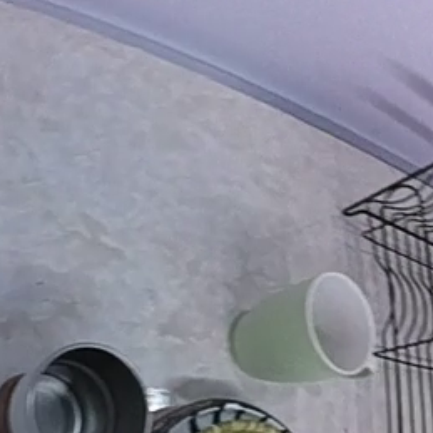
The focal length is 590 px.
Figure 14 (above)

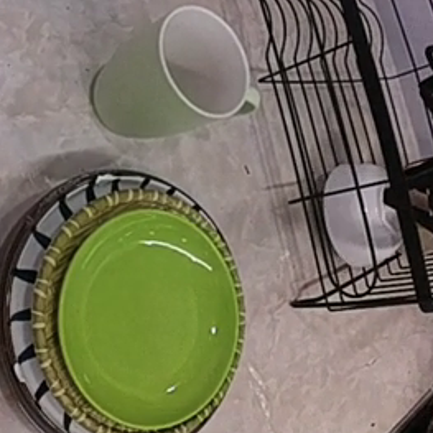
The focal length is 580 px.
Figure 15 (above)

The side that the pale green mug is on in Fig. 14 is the right.
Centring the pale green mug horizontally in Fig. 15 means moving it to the right.
